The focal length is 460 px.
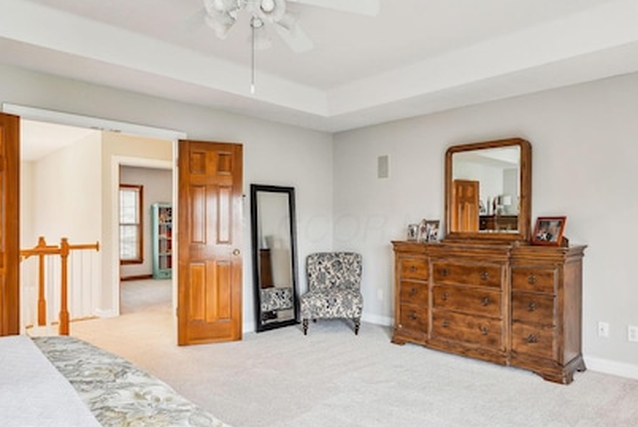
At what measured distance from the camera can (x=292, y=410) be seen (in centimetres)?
305

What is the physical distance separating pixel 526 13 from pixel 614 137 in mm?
1298

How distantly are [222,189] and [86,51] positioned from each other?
174cm

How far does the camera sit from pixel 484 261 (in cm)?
388

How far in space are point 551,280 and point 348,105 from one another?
107 inches

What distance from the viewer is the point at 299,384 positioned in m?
3.52

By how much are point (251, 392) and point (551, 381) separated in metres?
2.27

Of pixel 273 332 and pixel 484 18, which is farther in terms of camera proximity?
pixel 273 332

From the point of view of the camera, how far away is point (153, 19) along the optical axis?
3.57m

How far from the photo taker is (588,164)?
12.1ft

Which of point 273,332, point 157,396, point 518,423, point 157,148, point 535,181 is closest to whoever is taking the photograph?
point 157,396

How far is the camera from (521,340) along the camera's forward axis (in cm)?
360

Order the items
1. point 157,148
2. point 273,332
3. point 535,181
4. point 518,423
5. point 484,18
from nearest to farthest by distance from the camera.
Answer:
point 518,423, point 484,18, point 535,181, point 273,332, point 157,148

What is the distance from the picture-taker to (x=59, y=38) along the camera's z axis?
352cm

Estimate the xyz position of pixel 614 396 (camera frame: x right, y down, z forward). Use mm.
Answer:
(2118, 1307, 3051)

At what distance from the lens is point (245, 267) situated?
5351 mm

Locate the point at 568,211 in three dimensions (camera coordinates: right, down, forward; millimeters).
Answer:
(2180, -14, 3808)

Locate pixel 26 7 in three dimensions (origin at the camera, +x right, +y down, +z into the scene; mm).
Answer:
(-1909, -1361, 3395)

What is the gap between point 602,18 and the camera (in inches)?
118

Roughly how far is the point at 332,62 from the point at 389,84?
0.61m

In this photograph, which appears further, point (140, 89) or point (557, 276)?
point (140, 89)

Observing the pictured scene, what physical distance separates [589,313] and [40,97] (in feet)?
16.0
